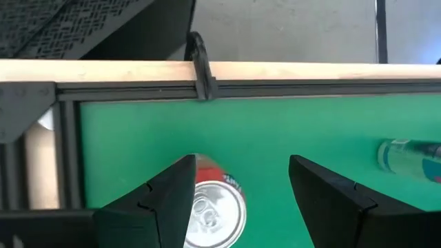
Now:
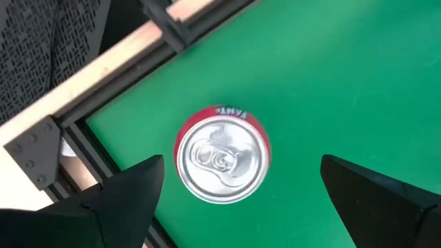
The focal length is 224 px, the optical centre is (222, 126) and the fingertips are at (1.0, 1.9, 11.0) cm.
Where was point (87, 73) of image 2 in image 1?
[108, 66]
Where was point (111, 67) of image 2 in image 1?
[135, 76]
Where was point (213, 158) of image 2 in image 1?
[204, 213]
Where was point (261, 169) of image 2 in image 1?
[233, 237]
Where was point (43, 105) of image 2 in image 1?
[47, 68]
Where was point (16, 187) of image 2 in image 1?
out of view
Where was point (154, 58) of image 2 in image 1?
[177, 92]
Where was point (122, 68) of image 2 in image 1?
[146, 84]
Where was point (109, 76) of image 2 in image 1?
[130, 83]
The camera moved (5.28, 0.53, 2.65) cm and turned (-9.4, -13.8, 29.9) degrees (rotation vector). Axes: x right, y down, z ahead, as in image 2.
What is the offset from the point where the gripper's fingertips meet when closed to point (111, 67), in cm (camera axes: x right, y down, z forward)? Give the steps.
In image 1: (135, 76)
Lens distortion: small
Without the rotation = (135, 76) rotated by (9.4, 13.8, -29.9) degrees = (167, 78)
Disparity in x = 167 - 111 = 56 px
Pixels from centre = 167 - 222 = -55 px
Depth = (focal length * move right - pixels from centre * move ahead) / disparity = (224 * 5.28 - (-55) * 2.65) / 56 = (1182.72 - (-145.75)) / 56 = 1328.47 / 56 = 23.7 cm
Right of the camera ~ -11.9 cm
Down from the camera ~ -6.3 cm
Offset = (right, down, depth) - fingertips = (-11.9, -6.3, 23.7) - (1.0, 1.9, 11.0) = (-12.9, -8.2, 12.7) cm
Between the fingers? no
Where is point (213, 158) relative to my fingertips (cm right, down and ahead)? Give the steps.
In image 1: (204, 213)
Lens distortion: small
Without the rotation = (204, 213) rotated by (9.4, 13.8, -29.9) degrees = (292, 160)
Disparity in x = 292 - 213 = 79 px
Pixels from centre = 292 - 222 = 70 px
Depth = (focal length * move right - pixels from centre * move ahead) / disparity = (224 * 5.28 - 70 * 2.65) / 79 = (1182.72 - 185.5) / 79 = 997.22 / 79 = 12.6 cm
Right of the camera = (x - centre x) * depth / focal length = (213 - 222) * 12.6 / 224 = -0.5 cm
Down from the camera = (y - centre y) * depth / focal length = (158 - 126) * 12.6 / 224 = 1.8 cm
Offset = (right, down, depth) - fingertips = (-0.5, 1.8, 12.6) - (1.0, 1.9, 11.0) = (-1.5, -0.1, 1.6) cm
Between the fingers? no
